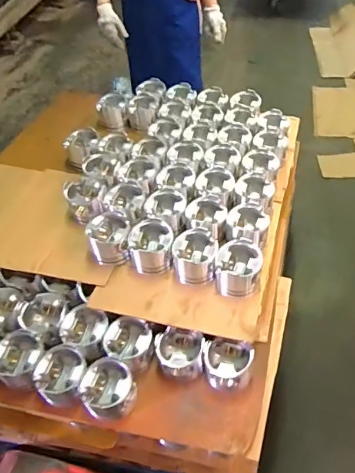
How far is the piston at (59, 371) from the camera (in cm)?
97.8
